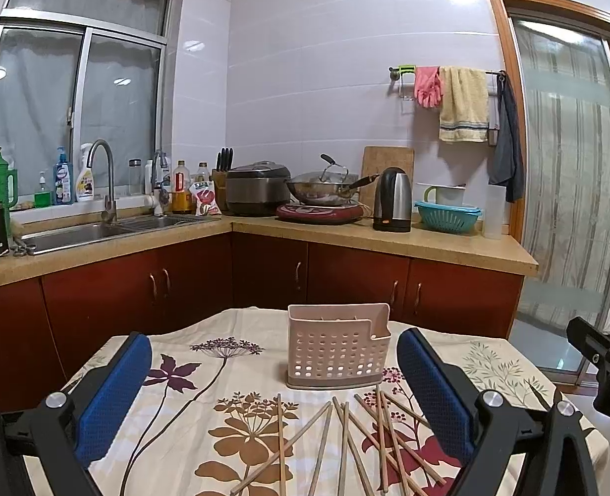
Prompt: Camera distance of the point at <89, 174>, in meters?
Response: It's about 1.145 meters away.

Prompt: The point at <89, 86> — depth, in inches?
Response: Approximately 45.3 inches.

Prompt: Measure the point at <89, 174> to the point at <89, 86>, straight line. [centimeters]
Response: The distance is about 54.0 centimeters.

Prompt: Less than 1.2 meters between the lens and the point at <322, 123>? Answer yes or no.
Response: No

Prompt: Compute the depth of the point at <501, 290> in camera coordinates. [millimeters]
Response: I'd say 775 millimeters.

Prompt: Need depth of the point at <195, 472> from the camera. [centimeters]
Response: The camera is 30.6 centimeters from the point at <195, 472>.

